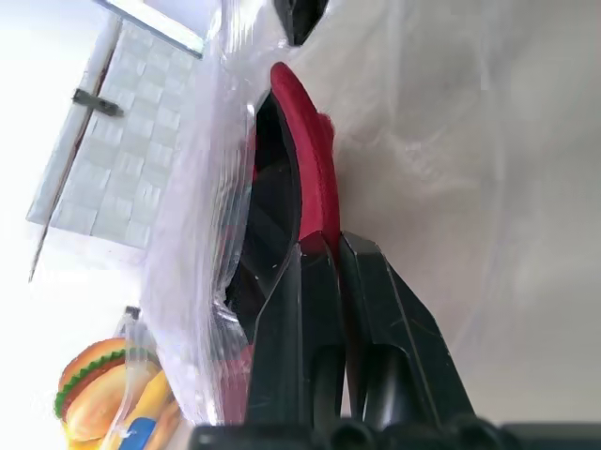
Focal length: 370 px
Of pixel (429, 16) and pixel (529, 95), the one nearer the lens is pixel (529, 95).
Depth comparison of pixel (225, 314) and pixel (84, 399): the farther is pixel (84, 399).
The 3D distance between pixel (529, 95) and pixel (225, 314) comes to 16.9 cm.
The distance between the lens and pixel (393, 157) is 22.5 cm.
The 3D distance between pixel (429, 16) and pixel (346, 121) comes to 8.5 cm.
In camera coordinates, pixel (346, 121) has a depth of 27.1 cm.
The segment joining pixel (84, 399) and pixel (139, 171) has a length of 22.5 cm.
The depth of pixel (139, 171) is 38.9 cm.
